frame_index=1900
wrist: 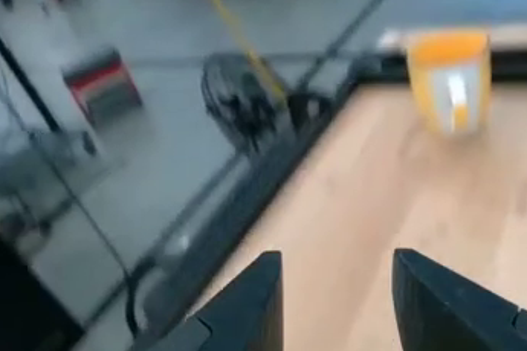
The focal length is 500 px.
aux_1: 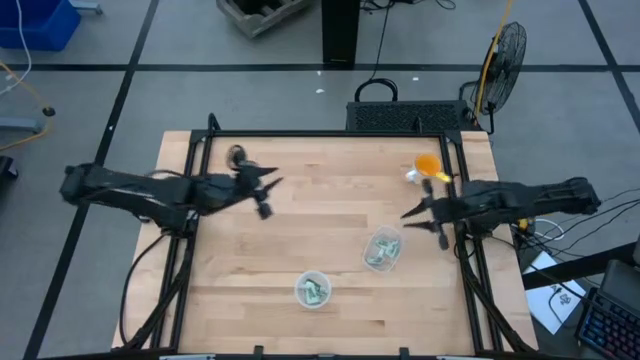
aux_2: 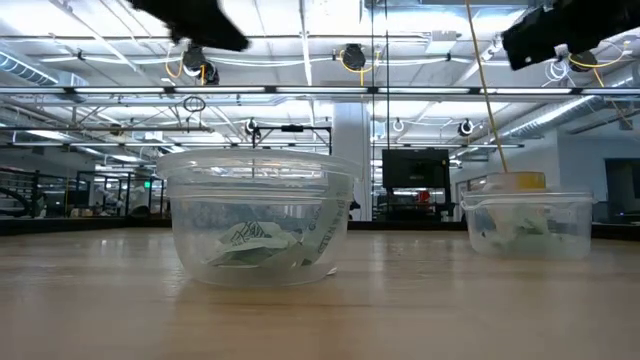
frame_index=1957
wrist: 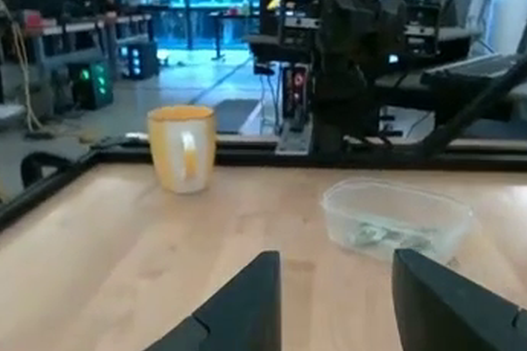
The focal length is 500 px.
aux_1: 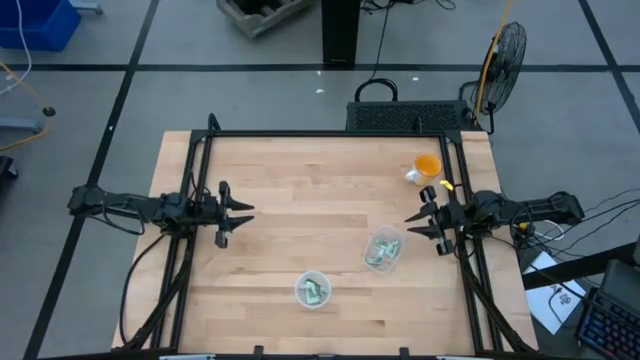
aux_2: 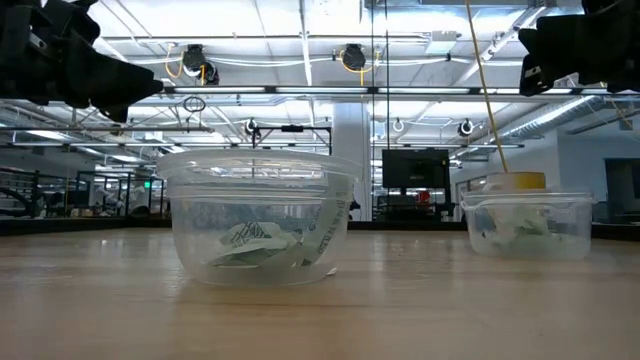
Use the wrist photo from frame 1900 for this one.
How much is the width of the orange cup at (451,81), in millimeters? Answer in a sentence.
A gripper closing on the orange cup at (451,81) needs an opening of about 82 mm.

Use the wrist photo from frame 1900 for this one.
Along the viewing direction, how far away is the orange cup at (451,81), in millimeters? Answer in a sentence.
Along the camera's viewing axis, the orange cup at (451,81) is 508 mm out.

